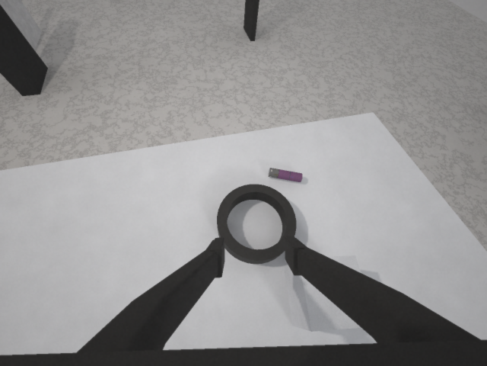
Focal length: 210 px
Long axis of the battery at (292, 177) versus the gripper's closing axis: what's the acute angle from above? Approx. 11 degrees.
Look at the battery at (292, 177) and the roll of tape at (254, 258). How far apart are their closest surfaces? Approx. 1 in.
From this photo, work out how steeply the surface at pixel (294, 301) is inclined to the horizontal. Approx. 90 degrees.
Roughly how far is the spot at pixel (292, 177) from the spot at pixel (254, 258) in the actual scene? Approx. 5 in.
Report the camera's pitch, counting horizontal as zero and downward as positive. Approx. 59 degrees.
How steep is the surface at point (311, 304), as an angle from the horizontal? Approx. 1 degree.
